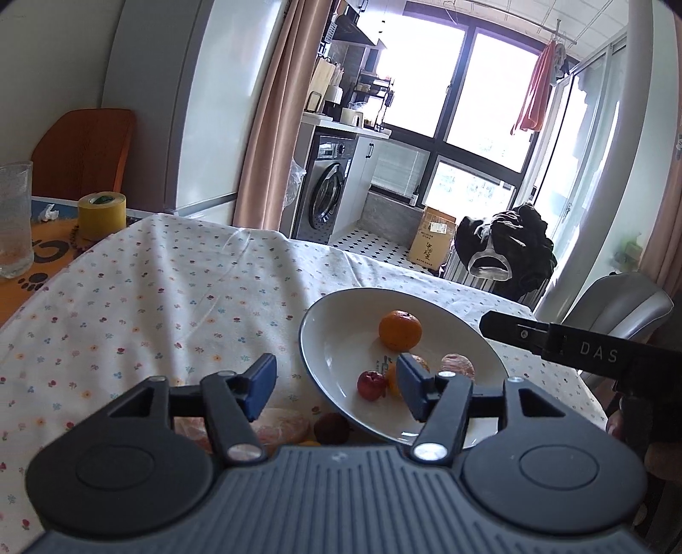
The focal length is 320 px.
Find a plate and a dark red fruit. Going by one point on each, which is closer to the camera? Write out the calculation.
Plate: at (324, 362), depth ≈ 26.4 cm
Dark red fruit: at (331, 427), depth ≈ 20.6 cm
Depths: 20.6 < 26.4
Closer to the camera: dark red fruit
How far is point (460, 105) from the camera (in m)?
2.28
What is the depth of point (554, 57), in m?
1.33
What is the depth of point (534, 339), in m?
0.14
